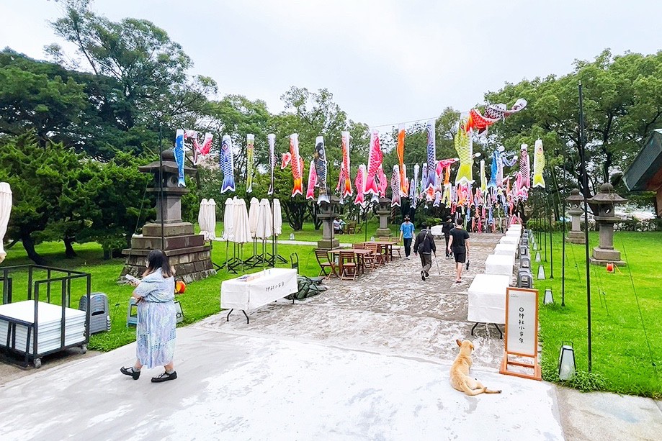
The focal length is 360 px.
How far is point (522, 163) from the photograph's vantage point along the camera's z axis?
16562mm

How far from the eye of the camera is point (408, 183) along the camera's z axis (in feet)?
83.8

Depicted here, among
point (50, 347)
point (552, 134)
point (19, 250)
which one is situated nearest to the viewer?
point (50, 347)

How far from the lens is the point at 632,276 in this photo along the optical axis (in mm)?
10836

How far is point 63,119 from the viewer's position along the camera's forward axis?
29.2 metres

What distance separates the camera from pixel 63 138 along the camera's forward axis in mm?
29750

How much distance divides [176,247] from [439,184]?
48.1 feet

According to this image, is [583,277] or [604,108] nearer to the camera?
[583,277]

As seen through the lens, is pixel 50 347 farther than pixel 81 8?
No

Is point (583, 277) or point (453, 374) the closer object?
point (453, 374)

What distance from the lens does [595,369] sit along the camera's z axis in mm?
4441

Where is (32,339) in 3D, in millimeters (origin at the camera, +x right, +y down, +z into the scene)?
(-3993, 1601, 4793)

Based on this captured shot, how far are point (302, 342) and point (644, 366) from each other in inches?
179

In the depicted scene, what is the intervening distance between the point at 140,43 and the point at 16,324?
3612 centimetres

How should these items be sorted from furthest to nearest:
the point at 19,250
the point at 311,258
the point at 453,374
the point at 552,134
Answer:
the point at 552,134
the point at 19,250
the point at 311,258
the point at 453,374

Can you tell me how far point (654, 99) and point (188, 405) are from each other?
32.1 meters

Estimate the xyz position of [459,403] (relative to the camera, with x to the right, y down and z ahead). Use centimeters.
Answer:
(135, 191, 374)

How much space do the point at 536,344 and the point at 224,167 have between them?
958 centimetres

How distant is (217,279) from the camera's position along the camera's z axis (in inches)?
430

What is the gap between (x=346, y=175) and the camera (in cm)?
1667

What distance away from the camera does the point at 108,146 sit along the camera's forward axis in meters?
29.6

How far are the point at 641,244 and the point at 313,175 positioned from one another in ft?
60.9

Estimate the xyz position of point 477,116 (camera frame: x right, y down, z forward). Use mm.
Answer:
(3502, -2472, 8531)
